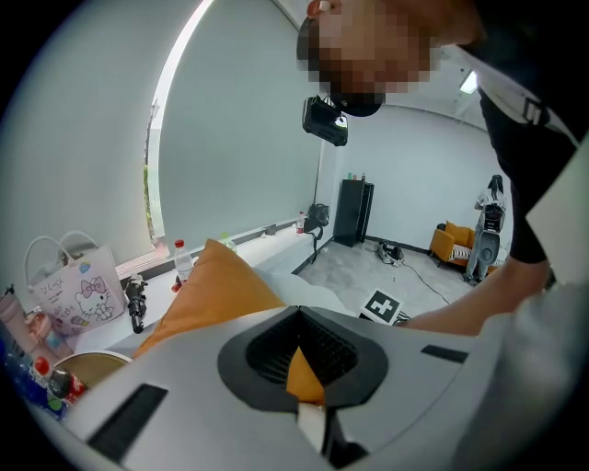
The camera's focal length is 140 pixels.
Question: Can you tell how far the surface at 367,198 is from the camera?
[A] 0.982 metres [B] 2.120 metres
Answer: B

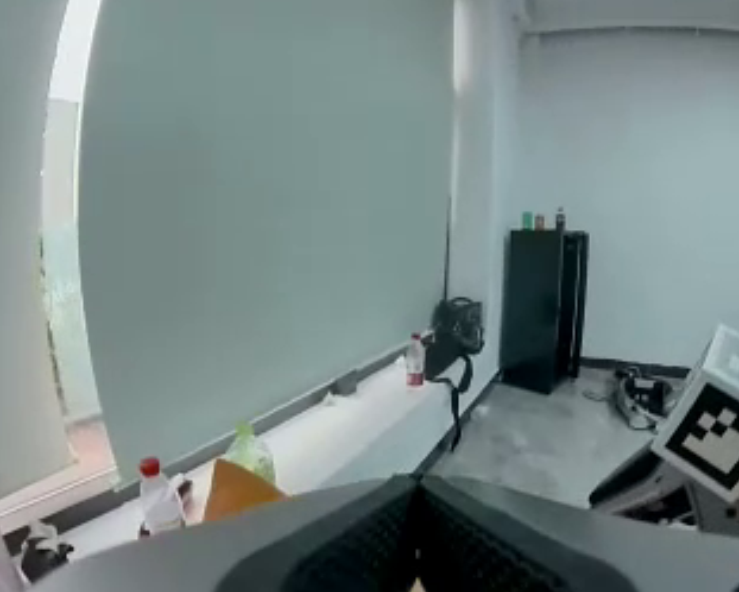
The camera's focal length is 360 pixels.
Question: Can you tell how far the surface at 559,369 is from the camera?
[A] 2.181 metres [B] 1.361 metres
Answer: A

